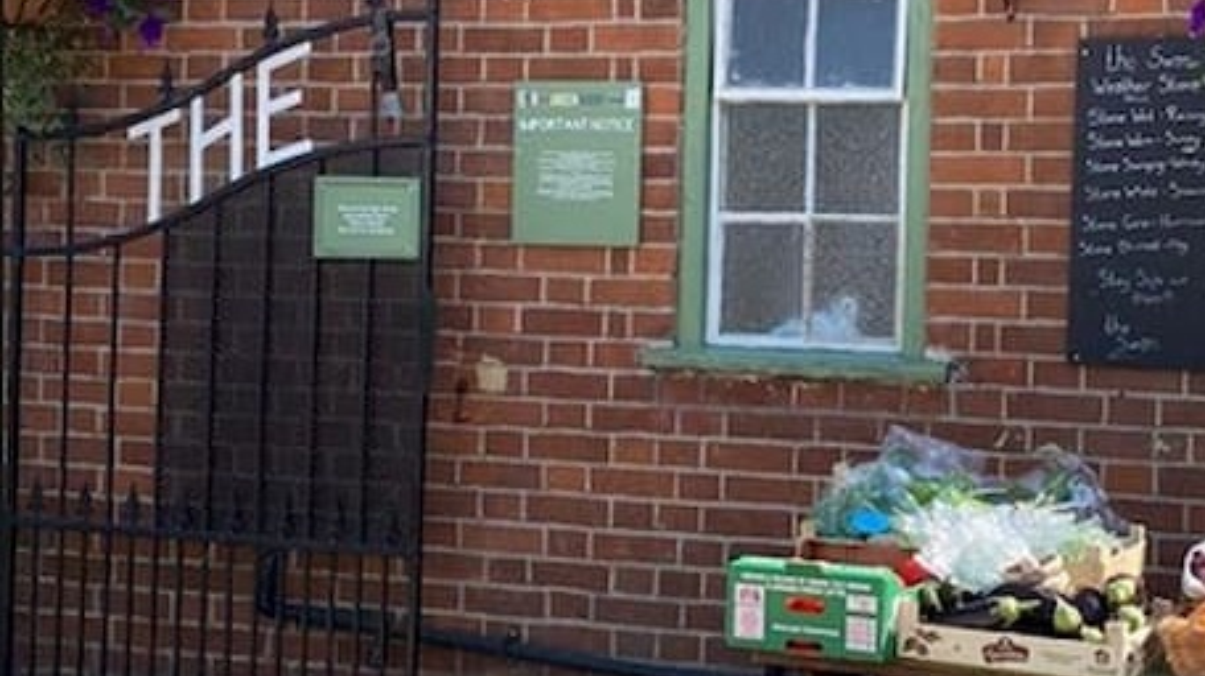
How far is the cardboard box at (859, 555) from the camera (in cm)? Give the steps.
Edge pixels: (798, 535), (918, 567)
True size ≈ 32.0 cm
Size in pixels = sqrt((918 - 798)^2 + (567 - 535)^2) = 124 px
Focal length ≈ 2170 px
Depth = focal length * true size / size in pixels = 2170 * 32.0 / 124 = 560.0 cm
